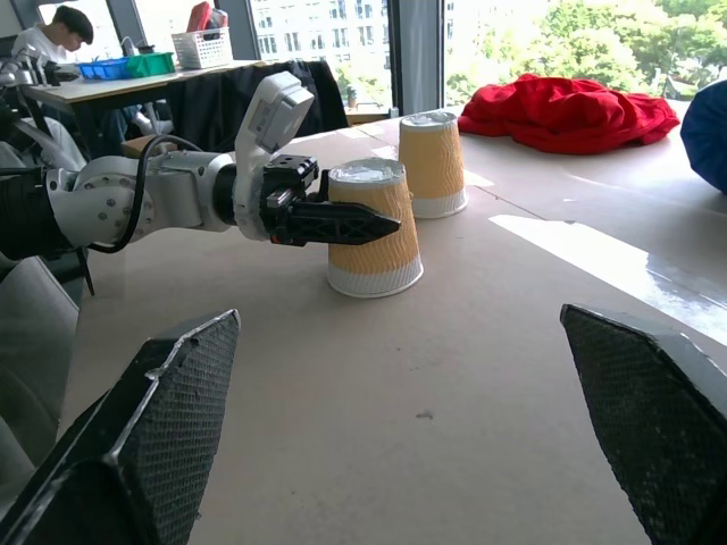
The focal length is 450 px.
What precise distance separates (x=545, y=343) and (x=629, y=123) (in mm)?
423

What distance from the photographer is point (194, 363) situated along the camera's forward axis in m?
0.078

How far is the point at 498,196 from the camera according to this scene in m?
0.465

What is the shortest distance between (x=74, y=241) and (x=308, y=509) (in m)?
0.261

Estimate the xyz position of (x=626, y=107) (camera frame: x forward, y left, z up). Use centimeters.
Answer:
(55.0, -33.0, 20.2)

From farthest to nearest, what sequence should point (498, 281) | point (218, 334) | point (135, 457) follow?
point (498, 281)
point (218, 334)
point (135, 457)

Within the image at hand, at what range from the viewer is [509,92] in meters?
0.650

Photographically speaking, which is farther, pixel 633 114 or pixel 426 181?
pixel 633 114

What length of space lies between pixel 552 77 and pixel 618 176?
215 millimetres

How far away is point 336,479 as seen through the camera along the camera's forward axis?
20.9 centimetres

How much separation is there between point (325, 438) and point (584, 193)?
14.25 inches

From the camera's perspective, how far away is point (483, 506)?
0.188m

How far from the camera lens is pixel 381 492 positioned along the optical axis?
20.1 centimetres

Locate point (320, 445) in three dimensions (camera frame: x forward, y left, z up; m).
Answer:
(0.227, 0.019, -0.088)

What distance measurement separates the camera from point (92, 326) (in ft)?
1.123

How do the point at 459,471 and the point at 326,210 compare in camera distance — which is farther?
the point at 326,210

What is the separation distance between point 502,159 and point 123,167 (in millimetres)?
424

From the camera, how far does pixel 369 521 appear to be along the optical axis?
190 mm

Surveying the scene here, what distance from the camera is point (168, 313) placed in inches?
13.73

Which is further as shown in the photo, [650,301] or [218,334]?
[650,301]

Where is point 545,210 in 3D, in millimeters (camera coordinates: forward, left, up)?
(423, -176, 58)

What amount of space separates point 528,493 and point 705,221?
1.014ft

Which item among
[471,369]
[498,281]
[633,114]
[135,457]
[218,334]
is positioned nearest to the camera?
[135,457]
